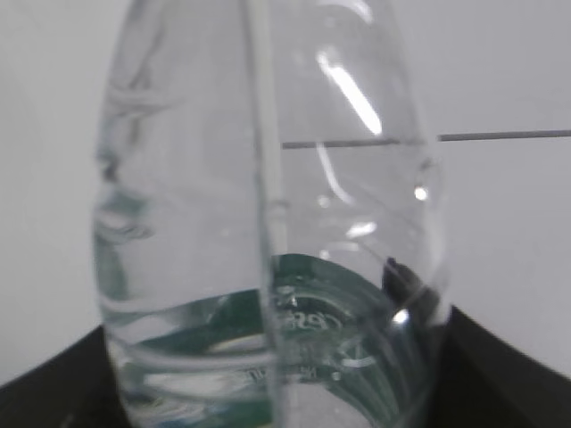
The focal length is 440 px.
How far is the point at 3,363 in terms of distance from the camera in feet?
0.728

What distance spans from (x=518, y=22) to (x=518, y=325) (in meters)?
0.198

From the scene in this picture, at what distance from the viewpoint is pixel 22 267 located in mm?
244

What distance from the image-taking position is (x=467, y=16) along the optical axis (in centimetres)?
29.6

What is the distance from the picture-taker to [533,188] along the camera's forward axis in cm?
29.0

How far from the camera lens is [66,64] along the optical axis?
0.288m

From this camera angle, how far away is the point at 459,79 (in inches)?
11.74

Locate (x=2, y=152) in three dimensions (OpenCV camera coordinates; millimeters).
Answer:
(-151, -24, 233)

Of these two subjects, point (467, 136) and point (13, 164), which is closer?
point (13, 164)

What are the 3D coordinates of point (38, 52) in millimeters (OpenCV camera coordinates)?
(-151, -89, 269)

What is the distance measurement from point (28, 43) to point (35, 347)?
0.176m

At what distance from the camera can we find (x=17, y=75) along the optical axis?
25.0cm

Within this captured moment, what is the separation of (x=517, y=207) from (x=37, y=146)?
305mm

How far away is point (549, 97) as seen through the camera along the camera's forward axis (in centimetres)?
29.2

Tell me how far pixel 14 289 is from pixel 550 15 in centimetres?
36.4
